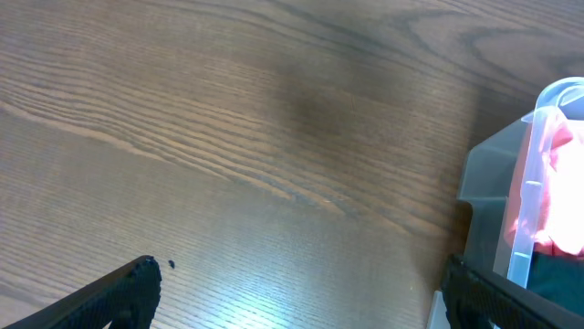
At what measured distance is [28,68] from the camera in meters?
0.382

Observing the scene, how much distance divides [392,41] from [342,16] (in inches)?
2.84

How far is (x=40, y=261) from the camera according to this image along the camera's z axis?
0.338 meters

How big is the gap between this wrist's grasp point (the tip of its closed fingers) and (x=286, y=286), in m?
0.252

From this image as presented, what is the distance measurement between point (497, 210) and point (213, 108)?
13.51 inches

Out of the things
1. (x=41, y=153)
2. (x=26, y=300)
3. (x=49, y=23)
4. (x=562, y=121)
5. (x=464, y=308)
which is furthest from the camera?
(x=49, y=23)

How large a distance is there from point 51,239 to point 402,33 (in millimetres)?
495

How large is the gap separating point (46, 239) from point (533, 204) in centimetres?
48.0

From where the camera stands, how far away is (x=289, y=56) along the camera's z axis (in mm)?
375

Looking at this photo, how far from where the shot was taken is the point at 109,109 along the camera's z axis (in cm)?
36.9

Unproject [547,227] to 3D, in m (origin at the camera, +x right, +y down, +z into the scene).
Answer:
(0.171, 0.042, 0.198)

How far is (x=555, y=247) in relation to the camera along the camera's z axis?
19.6 cm

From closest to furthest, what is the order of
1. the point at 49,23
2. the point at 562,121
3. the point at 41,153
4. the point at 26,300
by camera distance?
the point at 562,121 → the point at 26,300 → the point at 41,153 → the point at 49,23

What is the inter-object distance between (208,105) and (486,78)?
347 millimetres

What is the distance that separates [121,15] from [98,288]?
43.6cm

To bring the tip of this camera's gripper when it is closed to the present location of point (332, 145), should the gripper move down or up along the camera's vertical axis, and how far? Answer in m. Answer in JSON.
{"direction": "up", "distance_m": 0.057}

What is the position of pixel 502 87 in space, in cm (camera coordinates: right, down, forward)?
(25.7, -9.6, 36.1)

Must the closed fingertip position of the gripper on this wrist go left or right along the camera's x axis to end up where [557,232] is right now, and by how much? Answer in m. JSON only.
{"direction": "right", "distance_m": 0.177}

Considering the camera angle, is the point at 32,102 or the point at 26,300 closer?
the point at 26,300

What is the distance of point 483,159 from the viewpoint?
34.1 centimetres

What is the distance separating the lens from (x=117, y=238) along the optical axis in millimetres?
340

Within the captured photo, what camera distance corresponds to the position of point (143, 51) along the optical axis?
382 millimetres

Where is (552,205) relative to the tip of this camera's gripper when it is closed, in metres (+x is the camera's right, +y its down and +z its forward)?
(0.177, -0.007, 0.104)

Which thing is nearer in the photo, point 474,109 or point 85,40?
point 474,109

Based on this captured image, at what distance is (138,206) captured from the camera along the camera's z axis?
347mm

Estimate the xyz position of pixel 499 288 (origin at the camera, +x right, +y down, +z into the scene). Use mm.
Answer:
(47, 28, 66)
